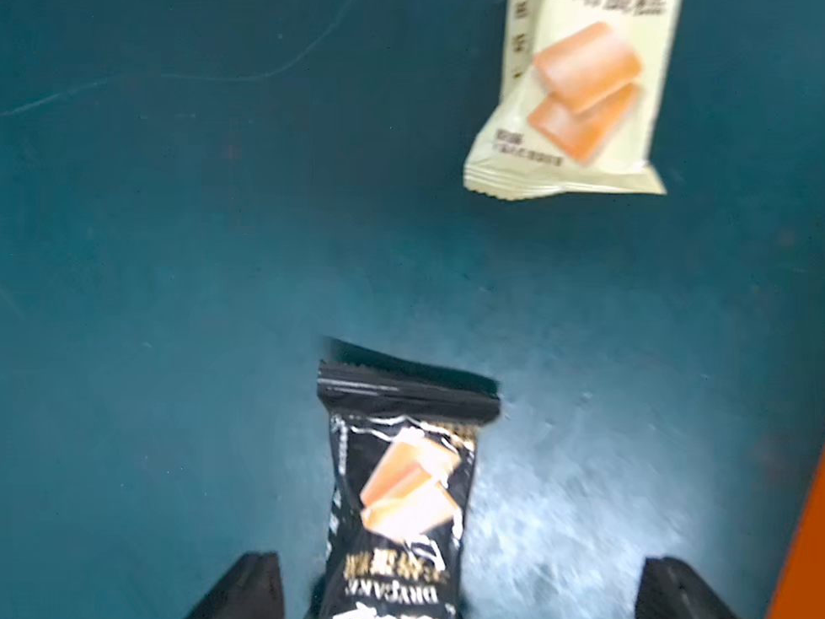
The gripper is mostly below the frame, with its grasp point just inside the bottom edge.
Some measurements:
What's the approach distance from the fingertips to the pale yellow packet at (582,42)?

It's 8.8 cm.

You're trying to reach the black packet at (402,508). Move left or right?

I'd say left.

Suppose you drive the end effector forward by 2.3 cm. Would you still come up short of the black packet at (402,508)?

Yes.

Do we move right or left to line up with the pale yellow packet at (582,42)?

Pretty sure it's right.

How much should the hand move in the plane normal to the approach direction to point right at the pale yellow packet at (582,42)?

Move 3.0 cm to the right and 7.2 cm up.

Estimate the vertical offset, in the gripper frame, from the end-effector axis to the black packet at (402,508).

In the tool frame, the vertical correction needed to align with the black packet at (402,508) is 3.9 cm down.

